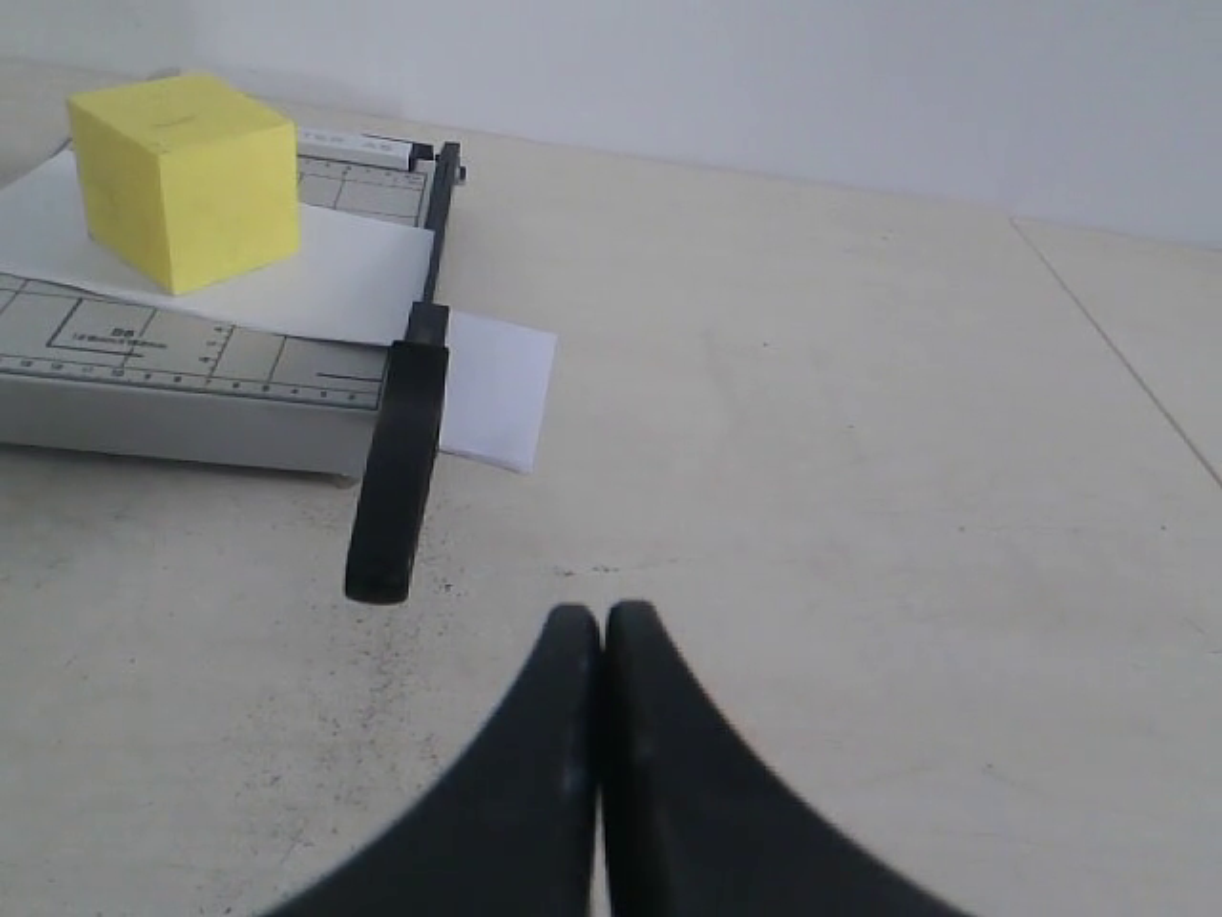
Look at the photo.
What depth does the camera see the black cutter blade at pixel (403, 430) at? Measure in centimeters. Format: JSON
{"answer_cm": 29.5}

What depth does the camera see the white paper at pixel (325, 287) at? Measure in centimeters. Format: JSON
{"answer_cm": 40.1}

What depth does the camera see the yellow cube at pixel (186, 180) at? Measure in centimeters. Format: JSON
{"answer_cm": 35.5}

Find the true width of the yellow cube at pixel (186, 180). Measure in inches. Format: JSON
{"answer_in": 3.3}

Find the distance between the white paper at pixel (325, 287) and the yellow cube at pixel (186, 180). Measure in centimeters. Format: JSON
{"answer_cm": 6.8}

